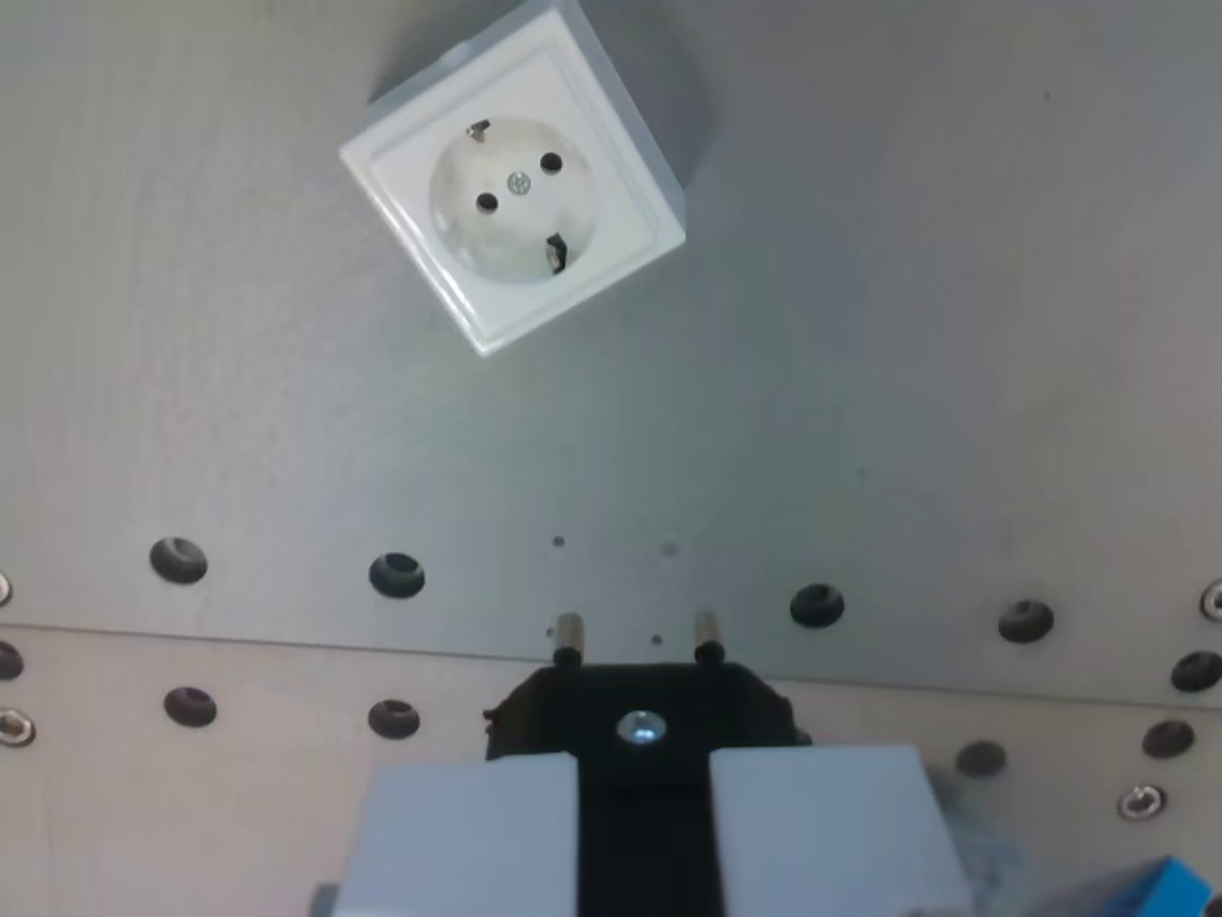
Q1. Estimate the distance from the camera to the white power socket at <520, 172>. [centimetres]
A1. 27.9 cm

